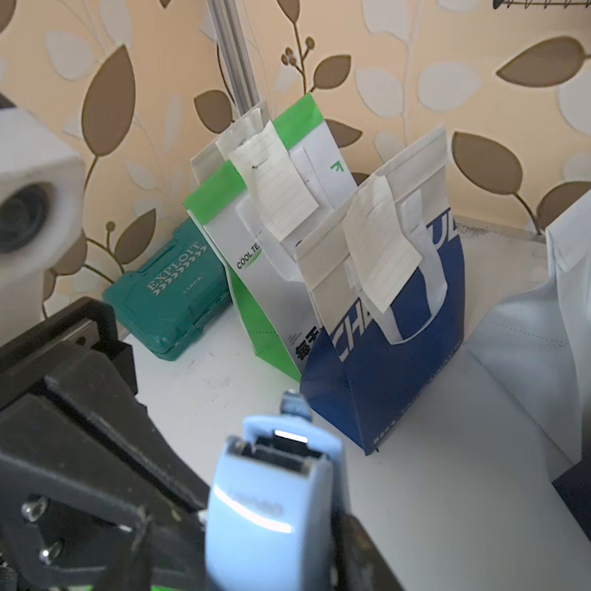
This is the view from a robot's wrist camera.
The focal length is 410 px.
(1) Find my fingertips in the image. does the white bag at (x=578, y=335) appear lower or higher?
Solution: higher
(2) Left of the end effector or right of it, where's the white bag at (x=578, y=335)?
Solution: right
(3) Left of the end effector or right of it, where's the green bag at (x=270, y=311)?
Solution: right
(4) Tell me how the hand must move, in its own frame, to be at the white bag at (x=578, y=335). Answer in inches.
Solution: 10.5 right / 2.8 down / 8.8 forward
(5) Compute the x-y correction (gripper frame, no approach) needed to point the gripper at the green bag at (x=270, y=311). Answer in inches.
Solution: 1.4 right / 4.7 down
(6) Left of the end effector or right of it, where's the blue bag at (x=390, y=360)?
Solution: right
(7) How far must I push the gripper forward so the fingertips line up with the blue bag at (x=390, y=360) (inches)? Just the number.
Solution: 11.6
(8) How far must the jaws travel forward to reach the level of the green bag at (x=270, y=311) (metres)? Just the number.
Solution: 0.357
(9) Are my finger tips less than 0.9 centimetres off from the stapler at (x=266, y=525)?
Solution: no
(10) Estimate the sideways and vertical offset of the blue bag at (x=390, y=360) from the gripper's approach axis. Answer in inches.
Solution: 6.1 right / 5.6 down
